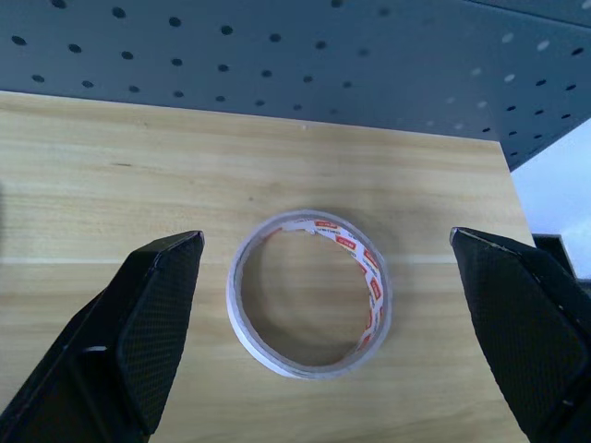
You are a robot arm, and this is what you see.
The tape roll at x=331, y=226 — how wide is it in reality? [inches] 3.7 in or so.
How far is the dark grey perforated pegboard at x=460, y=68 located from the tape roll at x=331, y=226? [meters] It's about 0.132 m.
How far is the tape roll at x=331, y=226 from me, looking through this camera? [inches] Roughly 8.7 in from the viewpoint.
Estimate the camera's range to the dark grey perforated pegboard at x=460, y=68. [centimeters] I'd say 23.1 cm.
